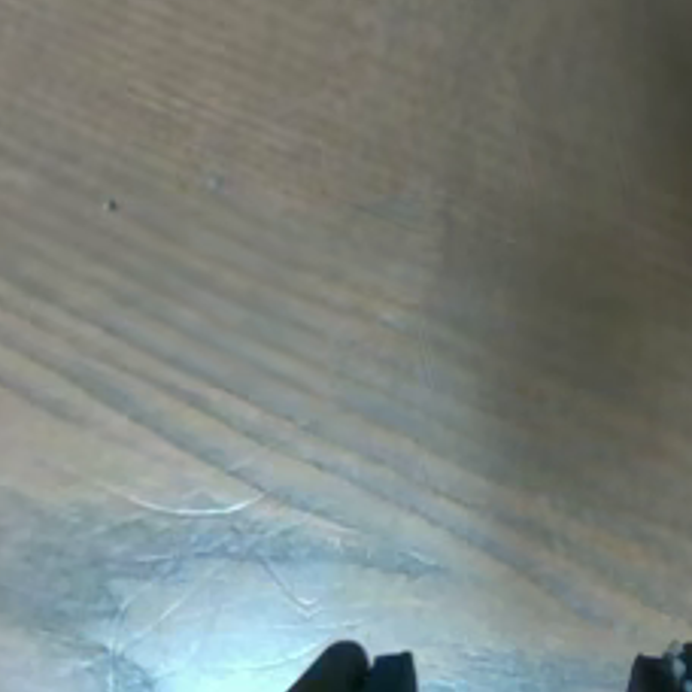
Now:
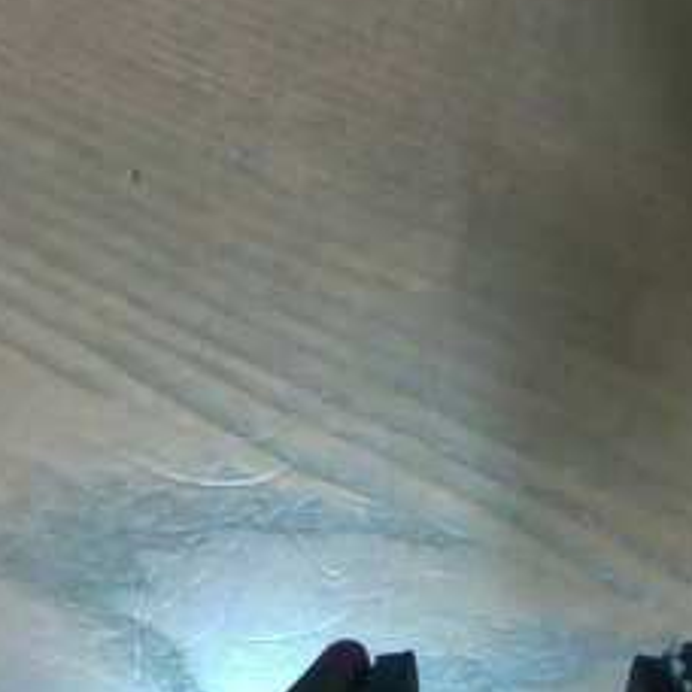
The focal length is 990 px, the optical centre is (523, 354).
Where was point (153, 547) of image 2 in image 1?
[126, 576]
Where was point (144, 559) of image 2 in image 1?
[117, 588]
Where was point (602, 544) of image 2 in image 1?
[574, 572]
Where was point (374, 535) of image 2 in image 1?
[348, 563]
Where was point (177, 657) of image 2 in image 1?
[150, 686]
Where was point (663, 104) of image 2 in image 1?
[634, 137]
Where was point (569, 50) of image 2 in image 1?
[542, 83]
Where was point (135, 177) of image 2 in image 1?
[111, 207]
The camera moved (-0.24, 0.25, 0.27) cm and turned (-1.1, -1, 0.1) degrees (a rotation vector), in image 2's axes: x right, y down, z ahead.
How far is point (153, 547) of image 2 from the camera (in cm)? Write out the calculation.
In image 1: (126, 576)
Lens distortion: small
Without the rotation = (126, 576) rotated by (1.1, 1, -0.1) degrees = (148, 555)
Shift in y = 555 - 547 = 8 px, too small to triangulate
Depth ≈ 22.4 cm
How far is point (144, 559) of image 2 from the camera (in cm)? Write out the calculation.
In image 1: (117, 588)
Lens distortion: small
Without the rotation = (117, 588) rotated by (1.1, 1, -0.1) degrees = (139, 567)
Shift in y = 567 - 559 = 8 px, too small to triangulate
Depth ≈ 22.4 cm
